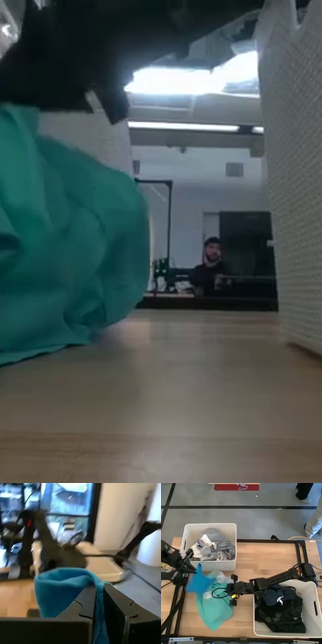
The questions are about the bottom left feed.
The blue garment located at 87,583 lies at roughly 10.3 centimeters from the camera.
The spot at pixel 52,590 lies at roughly 10.8 centimeters from the camera.
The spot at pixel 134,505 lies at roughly 343.0 centimeters from the camera.
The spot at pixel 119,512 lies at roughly 340.2 centimeters from the camera.
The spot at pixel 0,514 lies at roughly 105.1 centimeters from the camera.
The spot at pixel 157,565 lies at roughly 374.9 centimeters from the camera.
